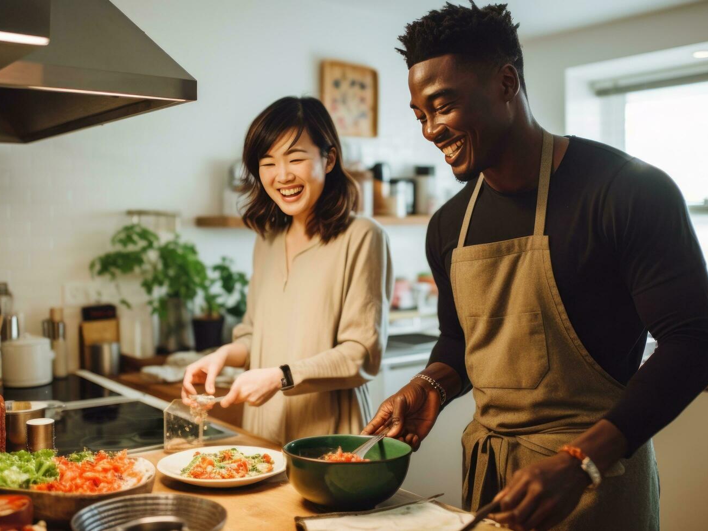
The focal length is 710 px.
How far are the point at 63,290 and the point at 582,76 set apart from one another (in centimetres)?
303

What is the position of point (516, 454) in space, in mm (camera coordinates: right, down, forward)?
(313, 364, 1367)

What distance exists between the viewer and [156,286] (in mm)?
3127

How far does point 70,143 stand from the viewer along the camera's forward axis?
292 cm

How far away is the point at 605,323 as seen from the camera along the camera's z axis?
130 centimetres

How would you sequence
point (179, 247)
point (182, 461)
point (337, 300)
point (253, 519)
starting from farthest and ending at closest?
1. point (179, 247)
2. point (337, 300)
3. point (182, 461)
4. point (253, 519)

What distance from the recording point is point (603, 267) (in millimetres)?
1288

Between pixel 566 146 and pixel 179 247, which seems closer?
pixel 566 146

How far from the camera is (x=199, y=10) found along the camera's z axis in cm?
326

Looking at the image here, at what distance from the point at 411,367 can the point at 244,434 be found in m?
1.60

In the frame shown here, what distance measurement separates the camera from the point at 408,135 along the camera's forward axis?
4199 mm

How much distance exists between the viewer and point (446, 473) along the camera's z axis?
3297mm

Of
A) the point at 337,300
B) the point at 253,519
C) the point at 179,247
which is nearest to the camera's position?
the point at 253,519

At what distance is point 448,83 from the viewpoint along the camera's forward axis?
1.30 meters

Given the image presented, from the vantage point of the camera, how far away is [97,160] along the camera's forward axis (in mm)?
2994

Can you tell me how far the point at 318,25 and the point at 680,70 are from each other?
1.97 meters

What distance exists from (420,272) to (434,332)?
1.81ft

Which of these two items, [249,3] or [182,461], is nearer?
[182,461]

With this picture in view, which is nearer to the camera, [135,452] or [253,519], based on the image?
[253,519]

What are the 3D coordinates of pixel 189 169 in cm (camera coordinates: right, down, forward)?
(-74, -44, 327)

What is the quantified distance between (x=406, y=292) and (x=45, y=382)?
1.98 m

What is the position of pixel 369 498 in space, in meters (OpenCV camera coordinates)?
(0.03, 0.39, 1.20)

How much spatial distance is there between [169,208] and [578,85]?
2.47m
